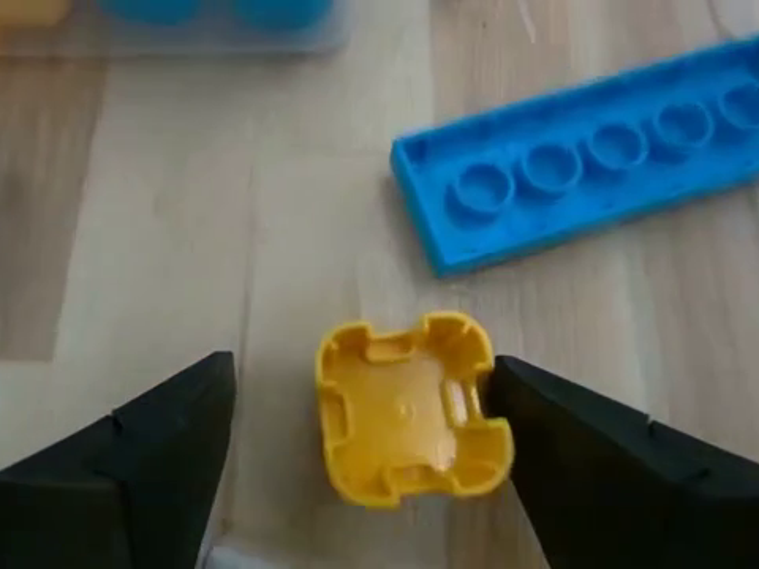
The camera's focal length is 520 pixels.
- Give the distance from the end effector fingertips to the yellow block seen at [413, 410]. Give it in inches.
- 0.5 inches
